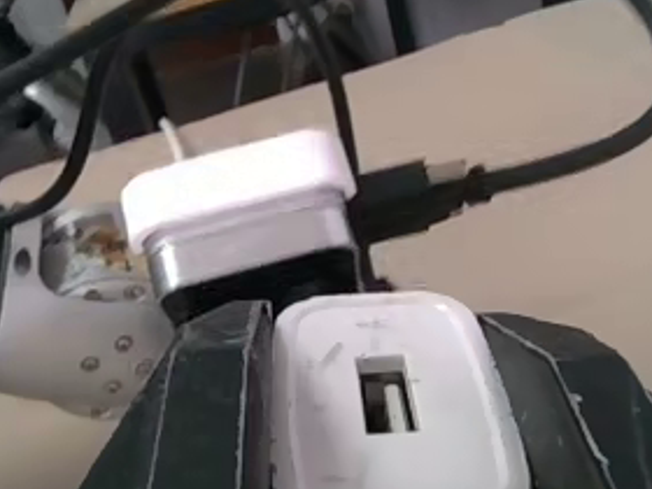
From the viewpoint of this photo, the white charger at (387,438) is 0.081m away.
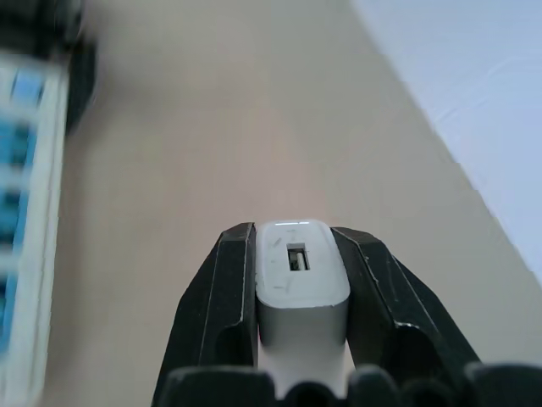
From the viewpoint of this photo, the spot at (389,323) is 0.060m away.
